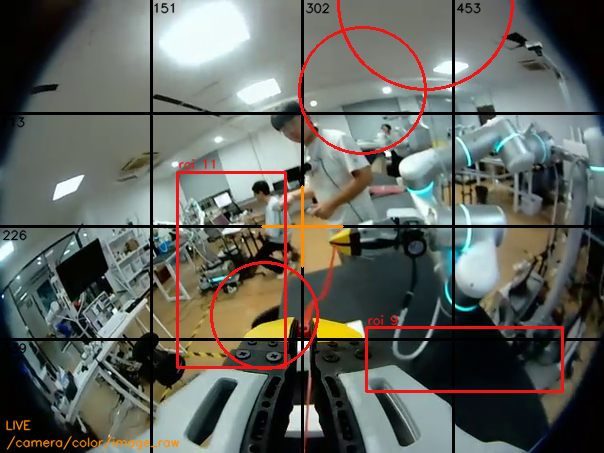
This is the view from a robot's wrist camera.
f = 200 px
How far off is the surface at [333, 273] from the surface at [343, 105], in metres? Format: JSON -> {"value_m": 5.02}
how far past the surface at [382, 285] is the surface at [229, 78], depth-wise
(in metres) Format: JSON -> {"value_m": 1.07}
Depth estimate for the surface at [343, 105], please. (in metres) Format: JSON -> {"value_m": 4.38}
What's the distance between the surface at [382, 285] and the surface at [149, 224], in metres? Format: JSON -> {"value_m": 5.36}
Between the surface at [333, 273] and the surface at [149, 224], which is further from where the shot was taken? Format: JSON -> {"value": "surface at [149, 224]"}
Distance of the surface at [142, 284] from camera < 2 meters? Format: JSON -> {"value": false}
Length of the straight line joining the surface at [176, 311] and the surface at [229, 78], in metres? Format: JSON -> {"value_m": 3.32}
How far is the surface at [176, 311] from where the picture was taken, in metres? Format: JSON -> {"value_m": 2.38}
